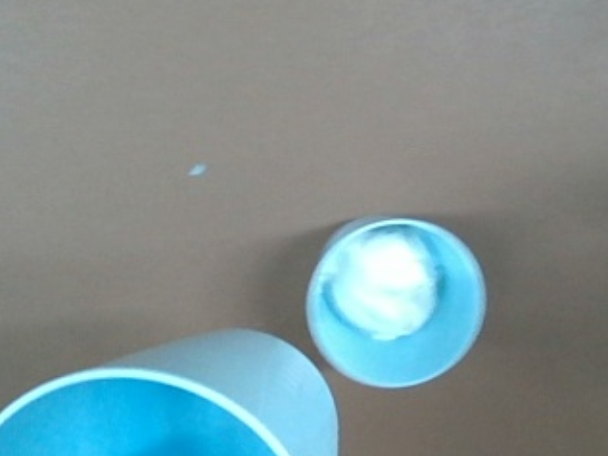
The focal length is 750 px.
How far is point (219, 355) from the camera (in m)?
0.175
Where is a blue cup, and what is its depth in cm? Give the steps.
Location: (396, 299)
Edges: (396, 219), (396, 386)
Size in the image = 386 − 219 = 167 px
Physical size ≈ 8.4 cm
Distance = focal length × physical size / size in the image = 750 × 8.4 / 167 = 37.7 cm
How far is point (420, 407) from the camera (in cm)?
42.6
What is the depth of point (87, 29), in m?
0.361
